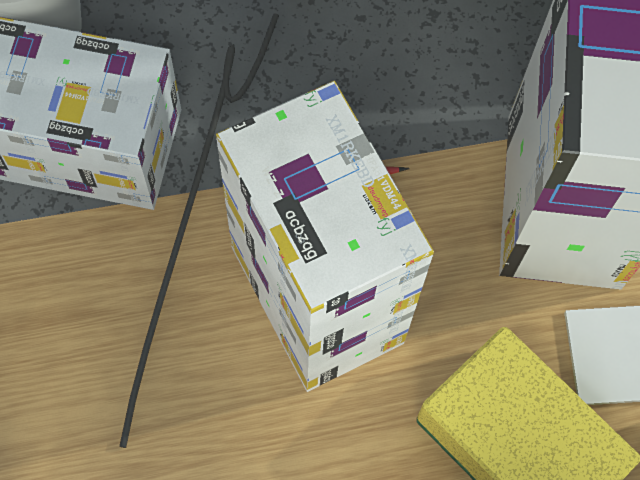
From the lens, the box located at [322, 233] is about 20.6 inches away.
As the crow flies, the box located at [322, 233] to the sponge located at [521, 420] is 6.5 inches.
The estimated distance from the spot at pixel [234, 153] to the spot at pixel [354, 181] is 2.2 inches.
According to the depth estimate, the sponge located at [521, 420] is 24.0 inches from the camera.
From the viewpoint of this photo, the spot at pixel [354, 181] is 20.9 inches away.
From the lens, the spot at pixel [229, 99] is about 28.0 inches away.
